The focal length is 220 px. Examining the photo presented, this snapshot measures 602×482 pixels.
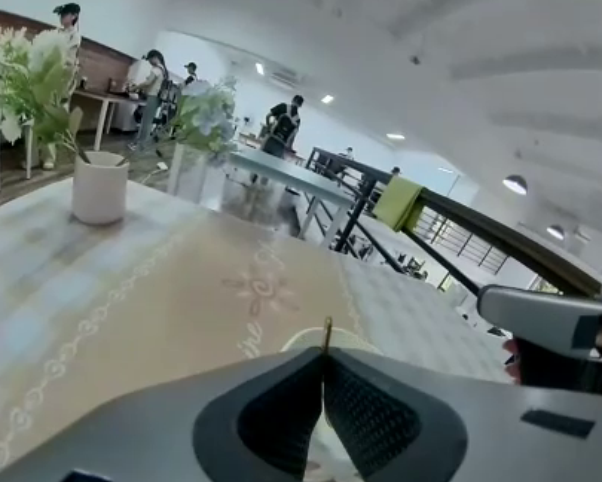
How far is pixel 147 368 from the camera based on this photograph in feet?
0.45

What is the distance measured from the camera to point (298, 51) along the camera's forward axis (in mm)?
2886

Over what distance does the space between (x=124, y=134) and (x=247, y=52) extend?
7.970ft

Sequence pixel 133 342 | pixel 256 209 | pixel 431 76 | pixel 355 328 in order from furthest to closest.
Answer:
pixel 431 76, pixel 256 209, pixel 355 328, pixel 133 342

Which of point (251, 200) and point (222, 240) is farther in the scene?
point (251, 200)

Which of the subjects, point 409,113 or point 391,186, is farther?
point 409,113

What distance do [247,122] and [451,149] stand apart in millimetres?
4301

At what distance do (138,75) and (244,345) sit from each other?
14.878ft

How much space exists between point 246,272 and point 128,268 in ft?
0.47

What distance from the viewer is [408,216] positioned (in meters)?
1.02

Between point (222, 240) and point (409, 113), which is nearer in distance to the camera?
point (222, 240)

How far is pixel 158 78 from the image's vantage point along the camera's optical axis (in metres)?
2.40

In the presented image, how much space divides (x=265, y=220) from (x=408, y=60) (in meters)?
3.51

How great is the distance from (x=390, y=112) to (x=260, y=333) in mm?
4171

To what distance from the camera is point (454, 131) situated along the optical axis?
3.38 meters

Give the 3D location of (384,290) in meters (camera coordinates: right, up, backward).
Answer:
(0.167, -0.101, -0.425)

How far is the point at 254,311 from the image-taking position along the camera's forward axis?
0.797ft

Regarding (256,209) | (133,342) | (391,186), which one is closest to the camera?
(133,342)

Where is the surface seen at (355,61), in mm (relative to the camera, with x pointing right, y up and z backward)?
(840, 2878, -2949)

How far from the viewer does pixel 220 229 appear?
1.213 ft

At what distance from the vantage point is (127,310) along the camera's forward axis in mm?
170

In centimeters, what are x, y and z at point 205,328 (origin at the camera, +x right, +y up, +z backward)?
(-9.0, -8.1, -19.6)

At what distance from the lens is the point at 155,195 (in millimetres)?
369
